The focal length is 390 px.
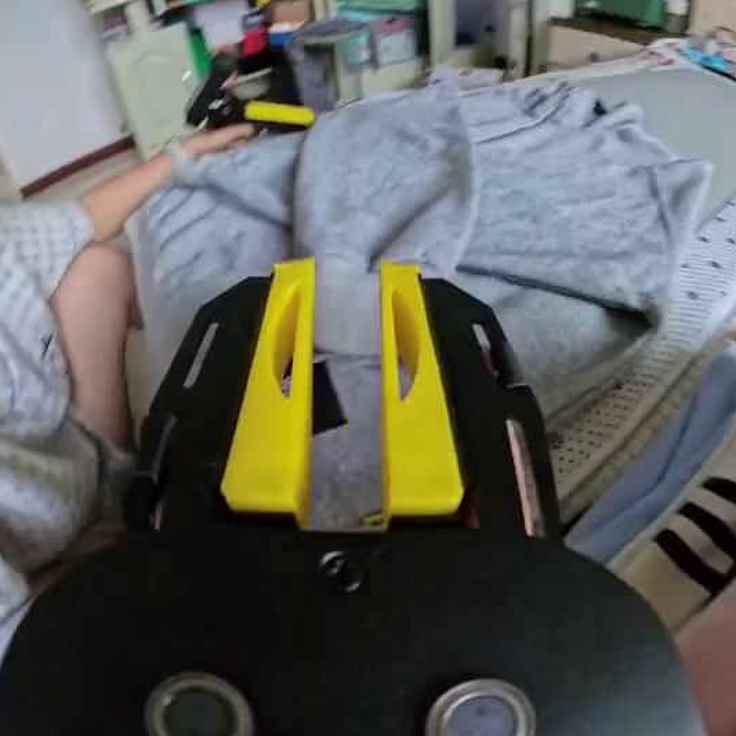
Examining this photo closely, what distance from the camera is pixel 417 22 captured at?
176.8cm

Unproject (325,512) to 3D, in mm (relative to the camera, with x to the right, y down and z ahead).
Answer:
(-23, 82, 217)

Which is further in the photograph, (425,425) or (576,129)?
(576,129)

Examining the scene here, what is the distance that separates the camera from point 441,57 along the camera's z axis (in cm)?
182.7

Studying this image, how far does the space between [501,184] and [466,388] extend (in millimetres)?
354

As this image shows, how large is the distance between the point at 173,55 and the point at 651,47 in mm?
2112

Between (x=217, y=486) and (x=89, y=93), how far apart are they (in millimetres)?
2731

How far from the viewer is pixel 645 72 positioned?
0.71 meters

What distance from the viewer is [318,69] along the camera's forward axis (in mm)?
1544

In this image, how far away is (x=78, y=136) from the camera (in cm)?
171.6

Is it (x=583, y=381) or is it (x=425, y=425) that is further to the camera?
(x=583, y=381)

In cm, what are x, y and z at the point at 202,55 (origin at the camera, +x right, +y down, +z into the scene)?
(-87.8, -159.2, 148.2)

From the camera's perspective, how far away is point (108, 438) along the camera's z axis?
1.802 feet

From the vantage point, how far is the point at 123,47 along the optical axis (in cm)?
115.1

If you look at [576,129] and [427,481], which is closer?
[427,481]

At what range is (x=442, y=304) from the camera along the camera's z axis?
0.10 meters

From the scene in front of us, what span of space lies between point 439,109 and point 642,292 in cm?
43.7

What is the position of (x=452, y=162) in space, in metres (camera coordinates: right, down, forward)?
(0.095, -0.218, 0.378)

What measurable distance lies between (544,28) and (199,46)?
182.5 centimetres

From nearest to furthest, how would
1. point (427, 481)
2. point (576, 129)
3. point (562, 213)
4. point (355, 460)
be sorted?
point (427, 481), point (355, 460), point (562, 213), point (576, 129)

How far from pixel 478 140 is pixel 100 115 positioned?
250.1 cm

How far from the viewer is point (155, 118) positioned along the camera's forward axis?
4.870 feet

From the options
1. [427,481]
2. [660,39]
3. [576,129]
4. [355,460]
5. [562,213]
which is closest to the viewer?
[427,481]
